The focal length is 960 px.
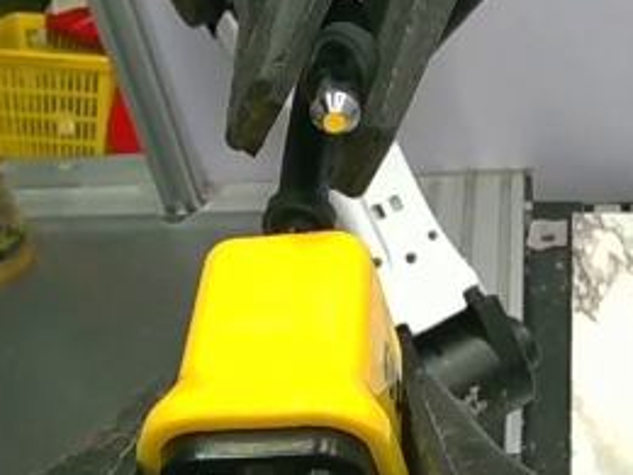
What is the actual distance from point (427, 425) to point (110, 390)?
2.037 ft

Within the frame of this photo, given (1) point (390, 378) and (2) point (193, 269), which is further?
(2) point (193, 269)

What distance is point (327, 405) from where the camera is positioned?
4.24 inches

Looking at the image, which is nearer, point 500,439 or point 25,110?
point 500,439

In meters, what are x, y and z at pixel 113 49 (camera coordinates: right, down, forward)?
(-0.154, -0.142, 0.736)

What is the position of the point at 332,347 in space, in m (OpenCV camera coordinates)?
(0.002, 0.013, 0.117)

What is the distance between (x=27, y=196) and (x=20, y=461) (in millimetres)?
305

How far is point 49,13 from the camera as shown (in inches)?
91.62

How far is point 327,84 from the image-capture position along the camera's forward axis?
0.118 meters

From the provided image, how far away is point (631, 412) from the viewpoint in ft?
2.023

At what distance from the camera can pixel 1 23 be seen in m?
2.096

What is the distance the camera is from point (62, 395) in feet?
2.349

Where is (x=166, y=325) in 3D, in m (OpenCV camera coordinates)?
(-0.117, 0.069, 0.750)

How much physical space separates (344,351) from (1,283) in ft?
2.459

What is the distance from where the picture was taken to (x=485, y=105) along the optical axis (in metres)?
0.768

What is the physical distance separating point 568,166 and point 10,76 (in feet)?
4.416

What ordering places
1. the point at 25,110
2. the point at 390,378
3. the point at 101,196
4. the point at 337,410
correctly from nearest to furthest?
the point at 337,410 < the point at 390,378 < the point at 101,196 < the point at 25,110

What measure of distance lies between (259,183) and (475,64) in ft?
0.726

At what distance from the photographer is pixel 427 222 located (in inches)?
19.89

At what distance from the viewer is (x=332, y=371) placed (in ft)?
0.370

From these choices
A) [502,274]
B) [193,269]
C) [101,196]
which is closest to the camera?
[502,274]

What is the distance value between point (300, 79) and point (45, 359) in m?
0.667

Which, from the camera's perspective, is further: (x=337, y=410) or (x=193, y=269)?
(x=193, y=269)
